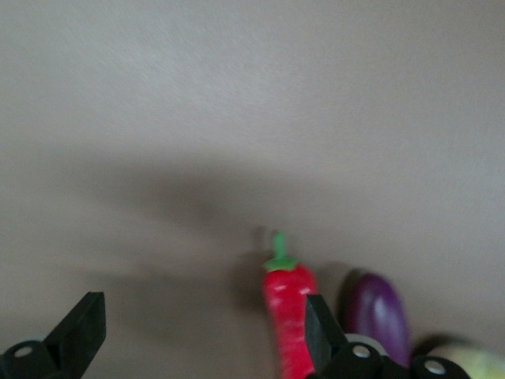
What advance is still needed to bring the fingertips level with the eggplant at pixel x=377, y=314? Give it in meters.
0.036 meters
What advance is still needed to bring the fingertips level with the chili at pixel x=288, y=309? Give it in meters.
0.040 meters
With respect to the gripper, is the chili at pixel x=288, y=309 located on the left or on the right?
right
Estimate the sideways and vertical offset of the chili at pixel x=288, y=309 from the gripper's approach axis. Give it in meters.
0.047 meters to the right, then 0.025 meters down
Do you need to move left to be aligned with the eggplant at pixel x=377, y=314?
nope
